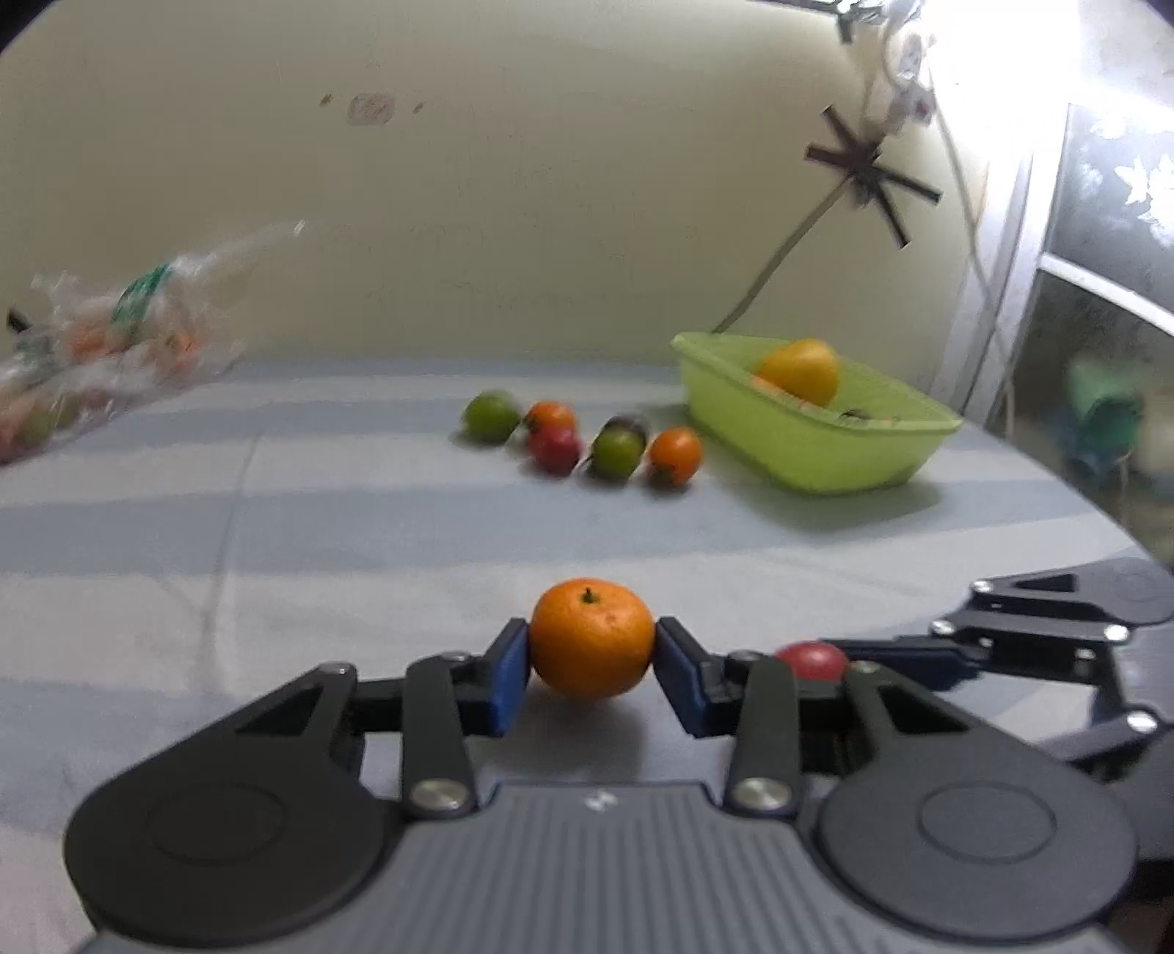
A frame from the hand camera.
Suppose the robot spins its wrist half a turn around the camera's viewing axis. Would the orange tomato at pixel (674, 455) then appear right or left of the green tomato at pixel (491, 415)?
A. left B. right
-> A
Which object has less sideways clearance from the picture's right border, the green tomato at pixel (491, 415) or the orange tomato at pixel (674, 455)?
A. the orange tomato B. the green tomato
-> A
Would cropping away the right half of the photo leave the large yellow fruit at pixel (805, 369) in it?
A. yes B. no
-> B
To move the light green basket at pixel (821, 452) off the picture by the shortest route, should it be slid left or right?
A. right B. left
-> A
